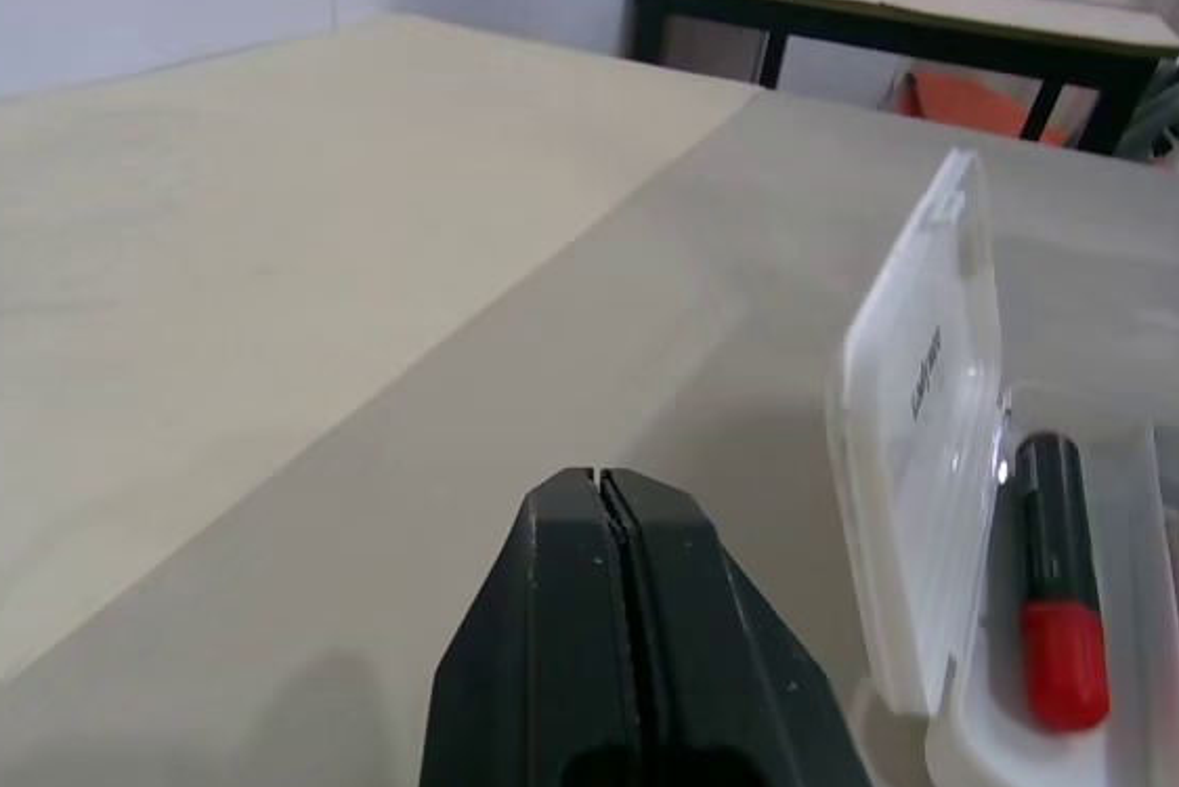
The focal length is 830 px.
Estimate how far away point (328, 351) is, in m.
0.307
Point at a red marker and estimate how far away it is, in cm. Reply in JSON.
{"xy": [1060, 615], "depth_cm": 20.2}
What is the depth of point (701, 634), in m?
0.065
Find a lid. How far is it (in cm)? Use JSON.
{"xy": [903, 504], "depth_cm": 14.9}
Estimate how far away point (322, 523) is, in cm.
23.2
